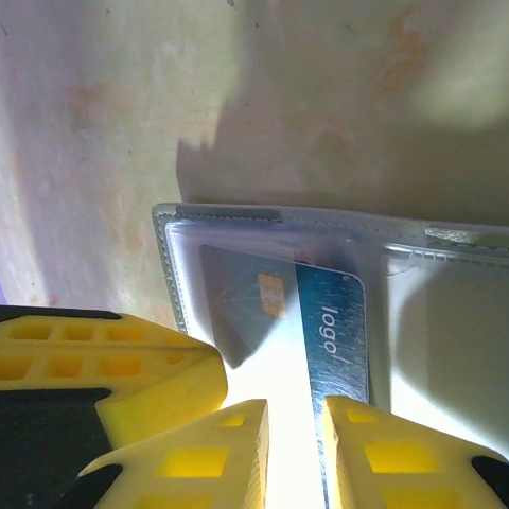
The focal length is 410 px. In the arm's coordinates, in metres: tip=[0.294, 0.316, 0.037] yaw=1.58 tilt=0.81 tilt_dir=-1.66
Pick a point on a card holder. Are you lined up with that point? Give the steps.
Card holder: at (493, 331)
Going straight down, the gripper lands at: (336, 387)
Error right in the picture ~ 0.032 m
Error up in the picture ~ 0.027 m
Picture right, in the arm's axes = (cos(yaw), sin(yaw)) = (cos(1.58), sin(1.58)) = (-0.009, 1.000)
Picture up, in the arm's axes = (-sin(yaw), cos(yaw)) = (-1.000, -0.009)
Move = error right * picture right + error up * picture up = 0.032 * (-0.009, 1.000) + 0.027 * (-1.000, -0.009) = (-0.027, 0.032) m
Target = tip + move = (0.294, 0.316) + (-0.027, 0.032) = (0.267, 0.348) m
Length of the move = sqrt((-0.027)**2 + 0.032**2) = 0.042 m
Lined up (within 0.02 m)? 0.042 >= 0.02, so no
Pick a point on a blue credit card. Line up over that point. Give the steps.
Blue credit card: at (253, 291)
Going straight down, the gripper lands at: (336, 387)
Error right in the picture ~ -0.028 m
Error up in the picture ~ 0.017 m
Picture right, in the arm's axes = (cos(yaw), sin(yaw)) = (cos(1.58), sin(1.58)) = (-0.009, 1.000)
Picture up, in the arm's axes = (-sin(yaw), cos(yaw)) = (-1.000, -0.009)
Move = error right * picture right + error up * picture up = -0.028 * (-0.009, 1.000) + 0.017 * (-1.000, -0.009) = (-0.017, -0.028) m
Target = tip + move = (0.294, 0.316) + (-0.017, -0.028) = (0.277, 0.288) m
Length of the move = sqrt((-0.017)**2 + (-0.028)**2) = 0.033 m
Lined up already (within 0.02 m)? 0.033 >= 0.02, so no
